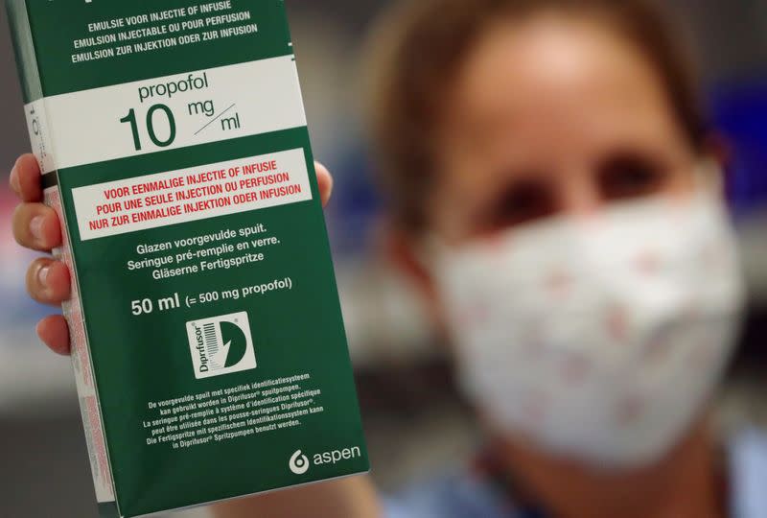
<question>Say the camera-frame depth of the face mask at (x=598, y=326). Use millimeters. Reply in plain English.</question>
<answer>From where the picture was taken, the face mask at (x=598, y=326) is about 694 mm away.</answer>
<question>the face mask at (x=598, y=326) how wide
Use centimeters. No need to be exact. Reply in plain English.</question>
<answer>The true width of the face mask at (x=598, y=326) is 14 cm.</answer>
